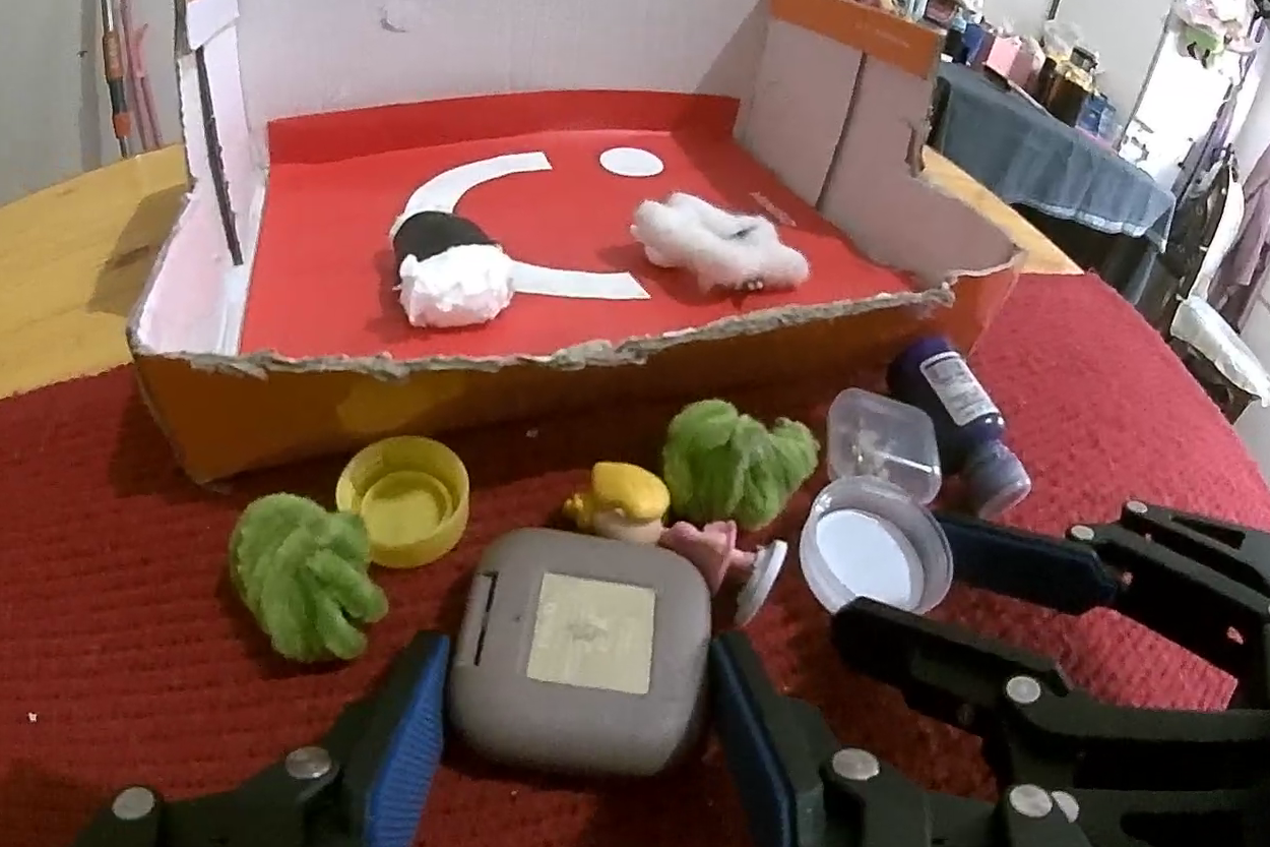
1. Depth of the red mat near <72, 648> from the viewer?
11.0 cm
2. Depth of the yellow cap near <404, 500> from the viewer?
14.3 cm
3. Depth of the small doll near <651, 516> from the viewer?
13.1 cm
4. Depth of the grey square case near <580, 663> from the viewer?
10.8 cm
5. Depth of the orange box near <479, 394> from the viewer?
13.5 cm
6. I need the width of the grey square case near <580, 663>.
4.6 cm
